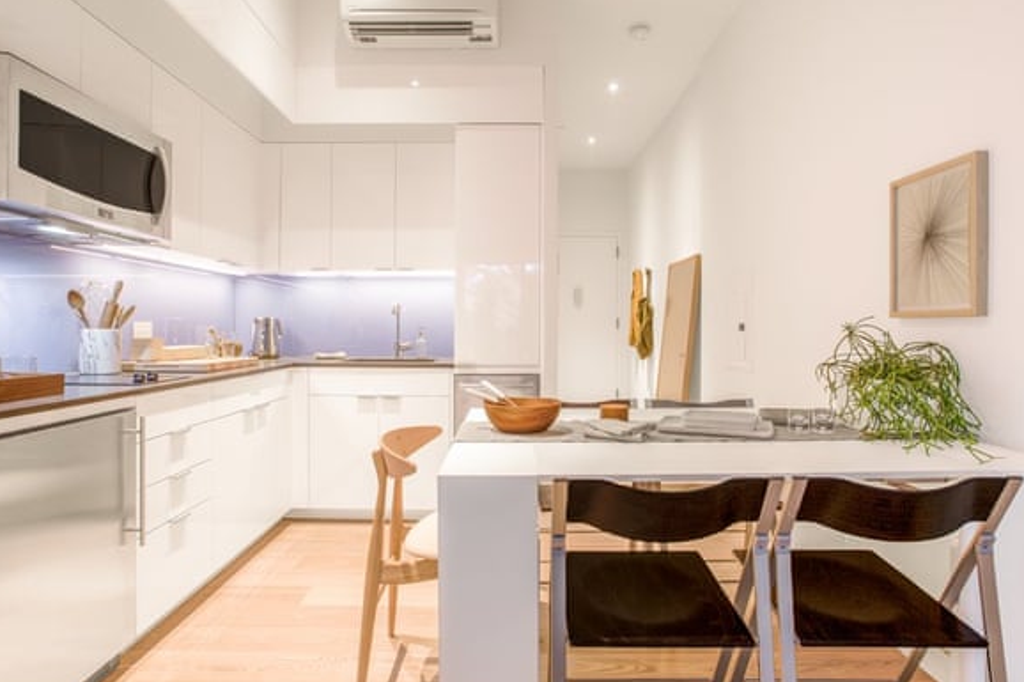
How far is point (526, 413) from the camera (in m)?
2.053
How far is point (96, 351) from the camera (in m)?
2.660
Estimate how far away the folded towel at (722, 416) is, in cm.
210.0
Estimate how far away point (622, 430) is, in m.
1.992
